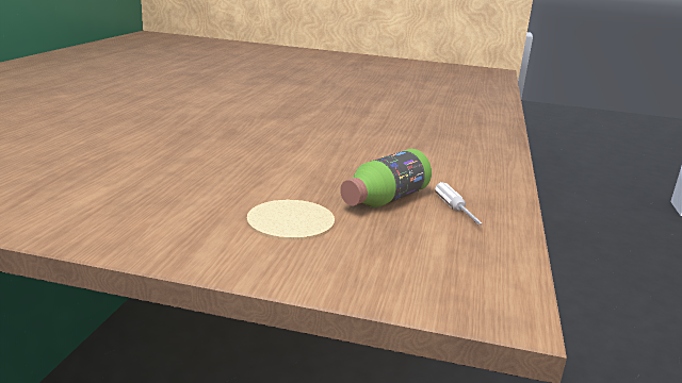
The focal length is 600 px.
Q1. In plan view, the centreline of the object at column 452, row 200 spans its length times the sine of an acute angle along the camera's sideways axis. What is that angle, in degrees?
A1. About 17 degrees

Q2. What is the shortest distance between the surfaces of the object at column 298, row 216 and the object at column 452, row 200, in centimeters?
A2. About 15 centimeters

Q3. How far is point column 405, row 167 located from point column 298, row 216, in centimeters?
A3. About 14 centimeters

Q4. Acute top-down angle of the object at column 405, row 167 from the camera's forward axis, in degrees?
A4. About 41 degrees

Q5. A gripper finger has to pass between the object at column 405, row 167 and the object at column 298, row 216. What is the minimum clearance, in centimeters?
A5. About 2 centimeters

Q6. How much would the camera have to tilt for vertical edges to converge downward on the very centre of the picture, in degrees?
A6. About 67 degrees

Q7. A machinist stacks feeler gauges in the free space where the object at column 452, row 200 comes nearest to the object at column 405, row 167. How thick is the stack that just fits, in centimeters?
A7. About 1 centimeter

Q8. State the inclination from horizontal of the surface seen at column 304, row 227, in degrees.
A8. About 0 degrees

